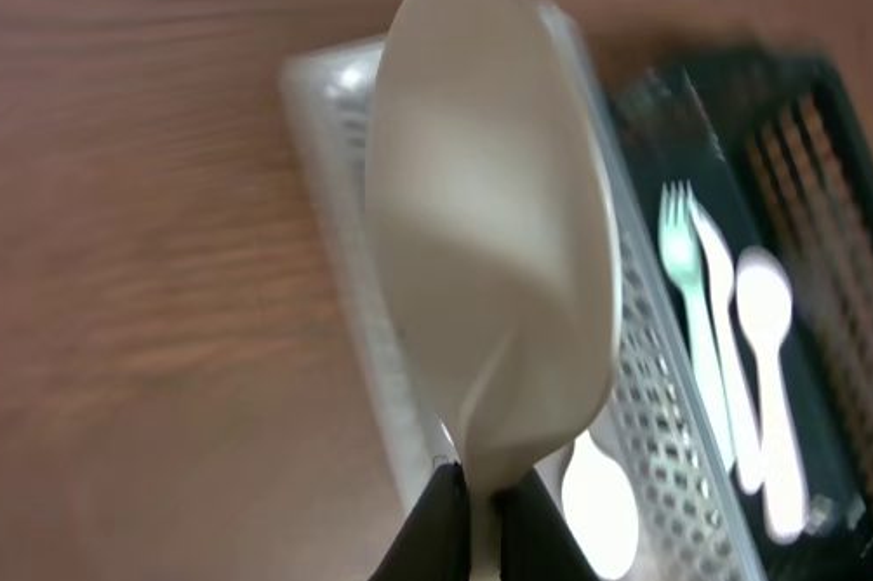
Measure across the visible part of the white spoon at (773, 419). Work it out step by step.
True size ≈ 16.4 cm
Endpoints: (760, 250), (783, 543)
Size in the image = sqrt((783 - 760)^2 + (543 - 250)^2) = 294 px
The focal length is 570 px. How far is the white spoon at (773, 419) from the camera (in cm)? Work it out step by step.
Depth = focal length * true size / size in the image = 570 * 16.4 / 294 = 31.8 cm
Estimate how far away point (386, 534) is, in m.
0.30
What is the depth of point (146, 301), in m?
0.30
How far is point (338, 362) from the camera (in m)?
0.31
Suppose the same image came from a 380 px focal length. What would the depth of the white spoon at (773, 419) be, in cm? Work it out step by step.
Depth = focal length * true size / size in the image = 380 * 16.4 / 294 = 21.2 cm
